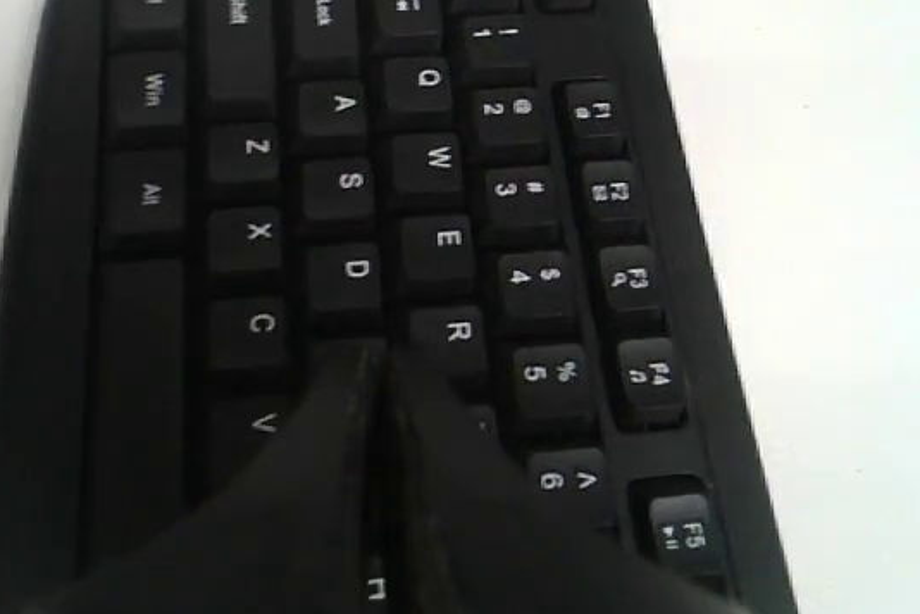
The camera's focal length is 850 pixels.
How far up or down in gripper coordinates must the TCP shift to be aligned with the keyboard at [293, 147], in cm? 2.4 up
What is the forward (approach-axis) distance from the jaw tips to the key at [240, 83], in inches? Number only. 3.0
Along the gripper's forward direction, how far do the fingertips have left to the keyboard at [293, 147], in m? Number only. 0.070
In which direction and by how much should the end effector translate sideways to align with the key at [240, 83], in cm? 2.8 left
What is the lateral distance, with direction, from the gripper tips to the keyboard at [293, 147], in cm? 1.6 left
